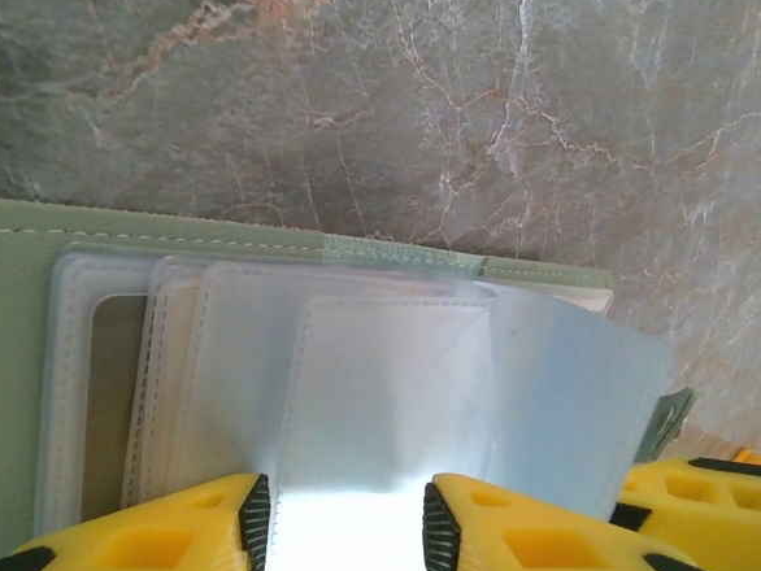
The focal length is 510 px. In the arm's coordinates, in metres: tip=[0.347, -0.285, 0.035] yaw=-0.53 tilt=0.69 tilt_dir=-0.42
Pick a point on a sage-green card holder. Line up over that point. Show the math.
Sage-green card holder: pixel (3, 247)
Where the gripper would land: (300, 457)
Gap right in the image ≈ -0.040 m
Gap up in the image ≈ 0.050 m
Image right, in the arm's axes = (cos(yaw), sin(yaw)) = (cos(-0.53), sin(-0.53)) = (0.863, -0.506)
Image up, in the arm's axes = (-sin(yaw), cos(yaw)) = (0.506, 0.863)
Move = gap right * image right + gap up * image up = -0.040 * (0.863, -0.506) + 0.050 * (0.506, 0.863) = (-0.009, 0.063) m
New position = tip + move = (0.347, -0.285) + (-0.009, 0.063) = (0.338, -0.222) m
Distance to move = sqrt((-0.009)^2 + 0.063^2) = 0.064 m
Lined up before moving (within 0.02 m)? 0.064 >= 0.02, so no
